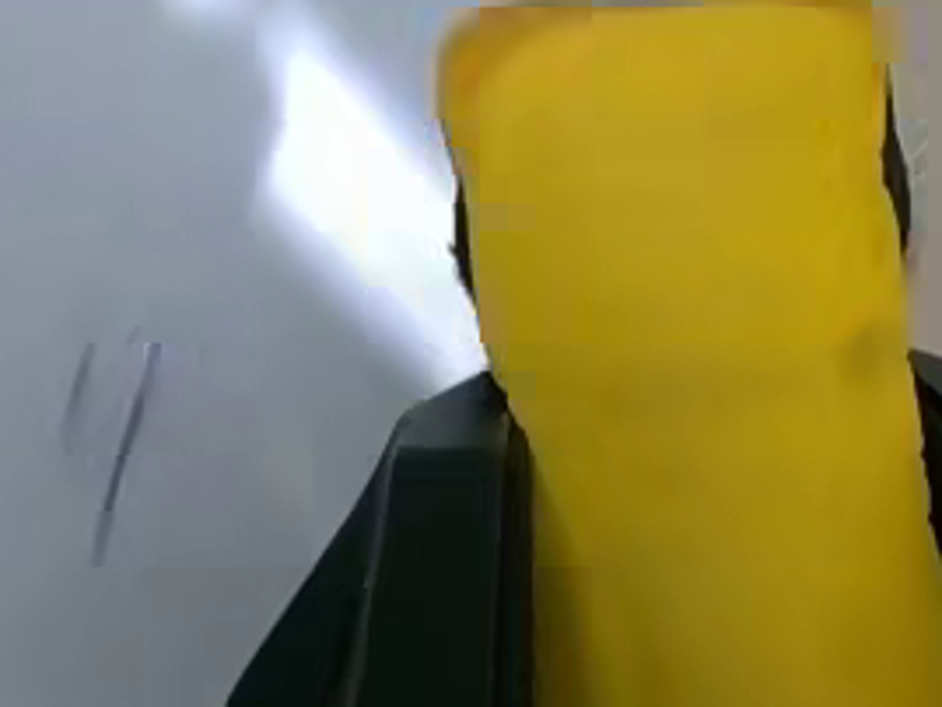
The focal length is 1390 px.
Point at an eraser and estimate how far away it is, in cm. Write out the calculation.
Pixel: (716, 502)
Edges: (533, 506), (922, 457)
Apparent span = √((922 - 533)² + (506 - 457)²) = 392 px
Physical span ≈ 2.3 cm
Depth = focal length × physical span / apparent span = 1390 × 2.3 / 392 = 8.2 cm
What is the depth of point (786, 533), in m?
0.075
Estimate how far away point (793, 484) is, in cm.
7.6
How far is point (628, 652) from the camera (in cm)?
7.5
